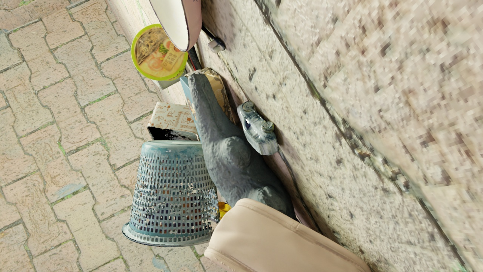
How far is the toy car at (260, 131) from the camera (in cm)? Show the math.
Edge pixels: (249, 101), (268, 155)
Real span ≈ 7.7 cm
Span in pixels = √((268 - 249)² + (155 - 101)²) = 57 px
Focal length ≈ 350 px
Distance = focal length × real span / span in pixels = 350 × 7.7 / 57 = 47.3 cm
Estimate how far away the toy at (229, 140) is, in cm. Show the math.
Edge pixels: (192, 73), (297, 220)
Real span ≈ 28.1 cm
Span in pixels = √((297 - 192)² + (220 - 73)²) = 181 px
Distance = focal length × real span / span in pixels = 350 × 28.1 / 181 = 54.3 cm
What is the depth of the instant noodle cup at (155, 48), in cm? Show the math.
Edge pixels: (136, 34), (178, 78)
Real span ≈ 12.9 cm
Span in pixels = √((178 - 136)² + (78 - 34)²) = 61 px
Distance = focal length × real span / span in pixels = 350 × 12.9 / 61 = 74.0 cm
